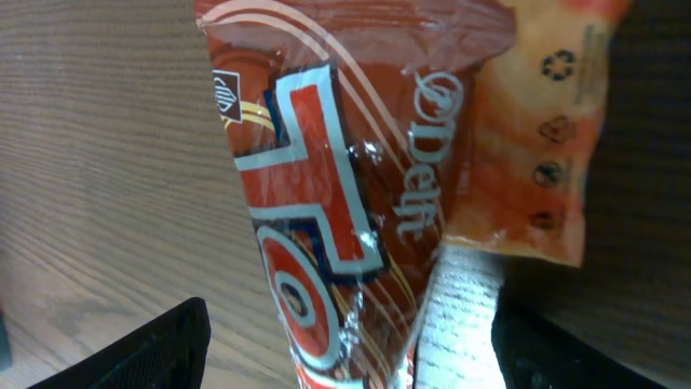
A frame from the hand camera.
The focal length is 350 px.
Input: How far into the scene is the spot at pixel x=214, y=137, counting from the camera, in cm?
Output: Approx. 13.1cm.
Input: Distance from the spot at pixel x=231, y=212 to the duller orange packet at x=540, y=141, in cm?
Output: Approx. 11.0cm.
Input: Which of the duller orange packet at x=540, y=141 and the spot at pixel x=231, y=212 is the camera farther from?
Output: The spot at pixel x=231, y=212.
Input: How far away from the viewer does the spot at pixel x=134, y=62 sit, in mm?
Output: Approx. 142mm.
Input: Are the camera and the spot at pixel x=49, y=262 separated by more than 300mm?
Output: Nope.
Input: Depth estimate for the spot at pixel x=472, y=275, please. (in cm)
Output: Approx. 9.8cm.
